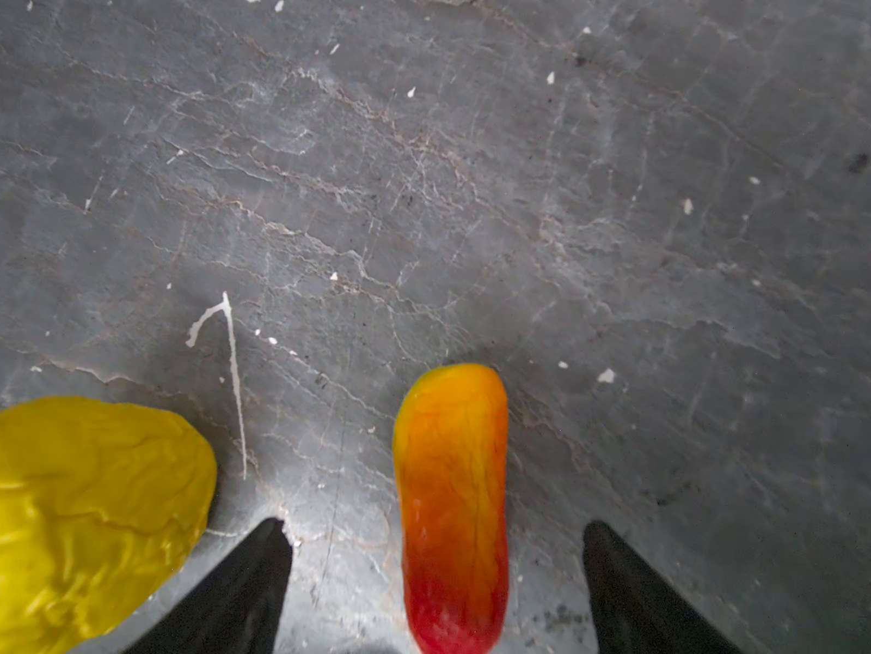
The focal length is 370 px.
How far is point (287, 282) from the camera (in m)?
0.148
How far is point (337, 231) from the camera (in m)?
0.148
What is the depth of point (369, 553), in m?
0.136
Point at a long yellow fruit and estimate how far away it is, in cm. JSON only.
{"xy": [452, 421], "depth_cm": 11.2}
